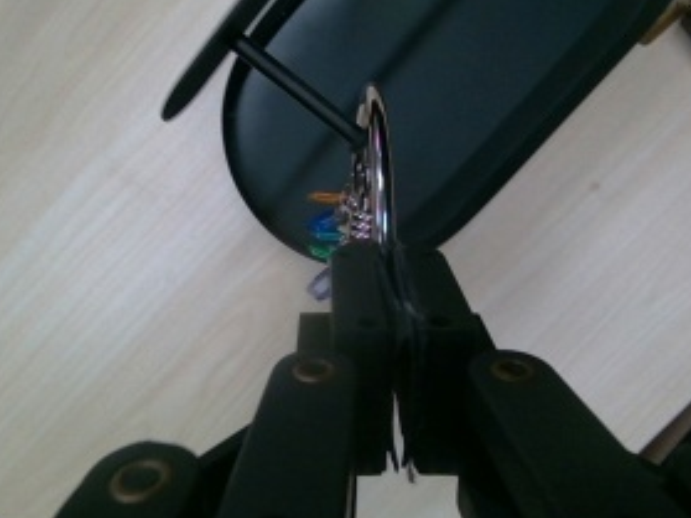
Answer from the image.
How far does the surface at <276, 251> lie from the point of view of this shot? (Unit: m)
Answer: about 0.318 m
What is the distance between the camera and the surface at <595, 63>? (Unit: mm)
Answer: about 310 mm
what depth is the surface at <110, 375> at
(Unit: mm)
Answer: about 324 mm
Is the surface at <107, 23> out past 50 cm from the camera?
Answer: nope
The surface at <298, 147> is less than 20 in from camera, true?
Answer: yep
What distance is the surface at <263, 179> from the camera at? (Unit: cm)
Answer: about 30.8 cm
